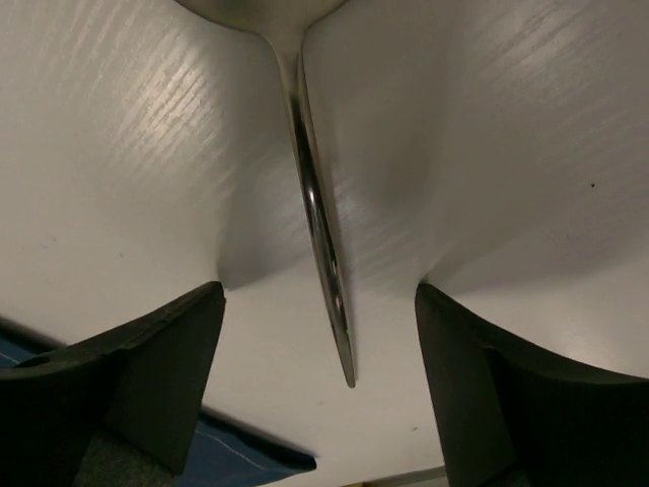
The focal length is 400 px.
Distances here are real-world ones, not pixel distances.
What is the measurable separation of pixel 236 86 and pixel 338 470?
29.2 cm

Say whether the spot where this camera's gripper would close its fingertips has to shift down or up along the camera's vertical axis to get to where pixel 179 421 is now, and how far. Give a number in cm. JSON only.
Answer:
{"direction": "down", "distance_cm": 3.1}

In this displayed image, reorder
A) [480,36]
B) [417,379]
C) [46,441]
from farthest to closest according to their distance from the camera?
[417,379]
[480,36]
[46,441]

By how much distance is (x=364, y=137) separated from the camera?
0.106 metres

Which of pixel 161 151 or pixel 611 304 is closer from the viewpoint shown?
pixel 161 151

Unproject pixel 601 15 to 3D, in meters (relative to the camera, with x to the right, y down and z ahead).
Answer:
(0.057, -0.048, 0.084)

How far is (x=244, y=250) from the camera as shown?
5.44 inches

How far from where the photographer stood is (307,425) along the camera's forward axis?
0.242 metres

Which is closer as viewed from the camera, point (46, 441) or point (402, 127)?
point (46, 441)

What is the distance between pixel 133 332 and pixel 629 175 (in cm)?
13.7

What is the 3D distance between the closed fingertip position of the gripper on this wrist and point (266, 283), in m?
0.020

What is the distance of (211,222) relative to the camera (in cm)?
13.0

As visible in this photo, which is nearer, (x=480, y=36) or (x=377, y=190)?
(x=480, y=36)

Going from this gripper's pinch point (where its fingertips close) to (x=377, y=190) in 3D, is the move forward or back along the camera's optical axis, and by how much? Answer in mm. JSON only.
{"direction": "back", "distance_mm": 31}

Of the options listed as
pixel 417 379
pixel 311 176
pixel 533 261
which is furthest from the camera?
pixel 417 379

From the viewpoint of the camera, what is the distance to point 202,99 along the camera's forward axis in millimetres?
101

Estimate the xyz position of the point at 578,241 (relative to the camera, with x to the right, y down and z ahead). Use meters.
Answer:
(0.080, 0.000, 0.128)

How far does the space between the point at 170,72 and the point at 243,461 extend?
25.9 centimetres

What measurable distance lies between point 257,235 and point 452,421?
0.081 m

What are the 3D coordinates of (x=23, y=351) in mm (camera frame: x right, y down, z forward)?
(-148, 53, 188)

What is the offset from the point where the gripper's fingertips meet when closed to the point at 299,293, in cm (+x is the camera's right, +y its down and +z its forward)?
(-0.7, 0.1, 0.4)

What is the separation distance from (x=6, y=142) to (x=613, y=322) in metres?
0.218

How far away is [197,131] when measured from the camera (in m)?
0.108

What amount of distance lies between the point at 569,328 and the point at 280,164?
13.3cm

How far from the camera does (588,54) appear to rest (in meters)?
0.089

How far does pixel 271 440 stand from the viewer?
0.262 metres

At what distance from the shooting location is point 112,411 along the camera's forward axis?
76 millimetres
